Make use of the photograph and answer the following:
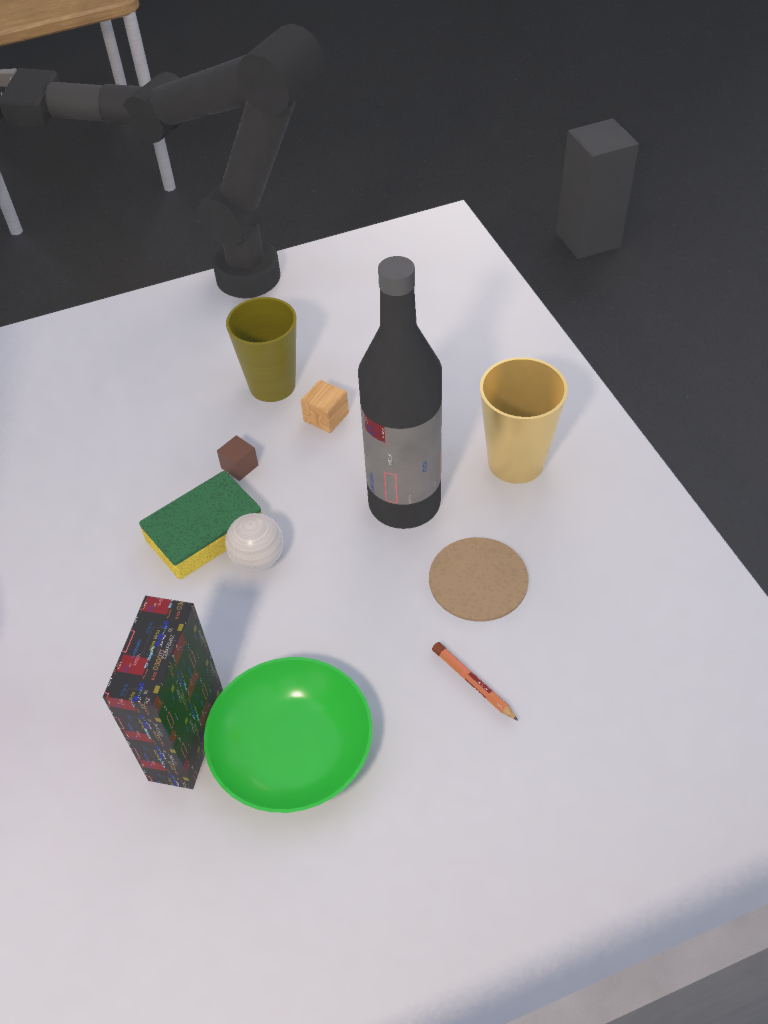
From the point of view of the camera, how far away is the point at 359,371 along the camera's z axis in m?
0.90

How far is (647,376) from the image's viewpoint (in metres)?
2.02

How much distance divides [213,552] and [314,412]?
20.1 centimetres

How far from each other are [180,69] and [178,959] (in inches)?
103.54

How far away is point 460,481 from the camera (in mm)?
1067

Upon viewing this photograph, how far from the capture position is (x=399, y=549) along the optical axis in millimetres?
1015

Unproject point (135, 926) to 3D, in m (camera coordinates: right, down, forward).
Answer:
(-0.197, 0.328, 0.798)

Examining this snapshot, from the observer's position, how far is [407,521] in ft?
3.35

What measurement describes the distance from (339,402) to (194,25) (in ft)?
7.75

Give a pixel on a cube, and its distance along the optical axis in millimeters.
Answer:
(325, 406), 1091 millimeters

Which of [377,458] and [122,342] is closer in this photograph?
[377,458]

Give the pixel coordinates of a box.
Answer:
(165, 691)

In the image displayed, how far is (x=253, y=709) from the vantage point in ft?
2.96

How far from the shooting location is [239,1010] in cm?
75.7

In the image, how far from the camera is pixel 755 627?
3.096ft

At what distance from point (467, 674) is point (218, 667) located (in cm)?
23.1

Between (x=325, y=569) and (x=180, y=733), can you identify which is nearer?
(x=180, y=733)

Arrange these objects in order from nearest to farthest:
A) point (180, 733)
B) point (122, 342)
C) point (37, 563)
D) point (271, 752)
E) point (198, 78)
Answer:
point (180, 733), point (271, 752), point (37, 563), point (198, 78), point (122, 342)

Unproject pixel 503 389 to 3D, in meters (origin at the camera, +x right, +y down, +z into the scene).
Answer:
(0.123, -0.126, 1.039)
